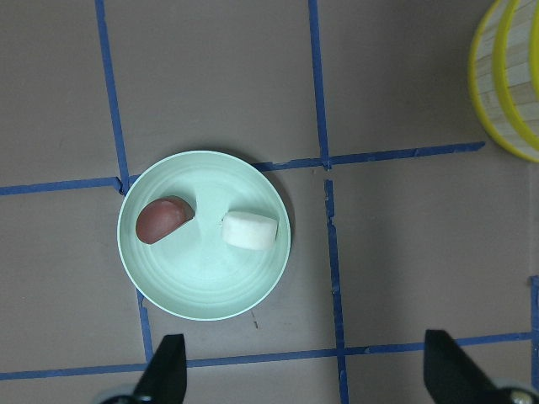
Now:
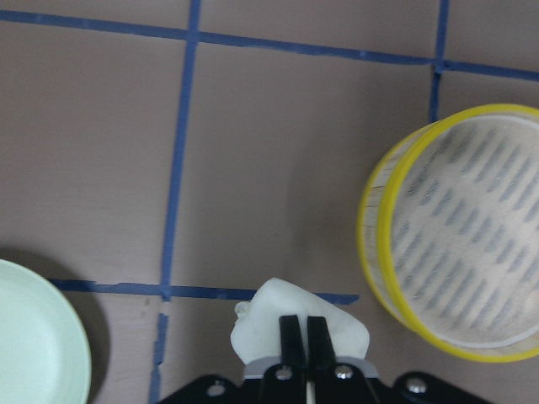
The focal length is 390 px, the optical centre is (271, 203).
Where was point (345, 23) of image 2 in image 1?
out of view
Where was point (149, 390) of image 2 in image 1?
[328, 237]
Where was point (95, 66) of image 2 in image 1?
out of view
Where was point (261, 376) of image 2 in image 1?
on the gripper
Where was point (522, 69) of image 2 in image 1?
out of view
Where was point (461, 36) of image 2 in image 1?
out of view
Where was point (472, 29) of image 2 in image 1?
out of view
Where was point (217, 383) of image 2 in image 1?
on the gripper
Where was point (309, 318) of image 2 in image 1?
on the gripper
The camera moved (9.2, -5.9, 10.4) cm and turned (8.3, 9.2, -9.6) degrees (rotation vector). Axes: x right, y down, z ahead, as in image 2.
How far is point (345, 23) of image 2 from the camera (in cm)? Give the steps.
Match in image 1: out of view, so can't triangulate
Depth ≈ 38.1 cm
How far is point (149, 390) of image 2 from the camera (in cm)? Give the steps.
Match in image 1: (328, 237)
Lens distortion: small
Corrected for the turn = (328, 237) rotated by (-8.3, -9.2, 9.6) degrees = (254, 298)
Shift in x = 254 - 149 = 105 px
Pixels from centre = 254 - 271 = -17 px
Depth = (focal length * move right - pixels from centre * move ahead) / shift = (390 * 9.2 - (-17) * 10.4) / 105 = (3588 - (-176.8)) / 105 = 3764.8 / 105 = 35.9 cm
